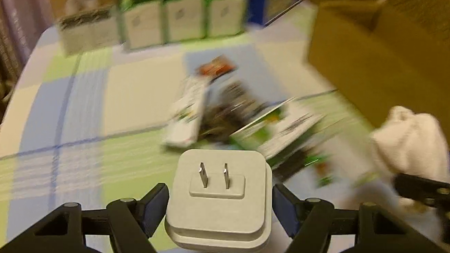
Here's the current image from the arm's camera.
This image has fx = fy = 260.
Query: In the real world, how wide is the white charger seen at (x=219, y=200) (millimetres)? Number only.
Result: 54
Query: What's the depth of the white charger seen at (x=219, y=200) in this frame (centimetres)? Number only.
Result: 13.0
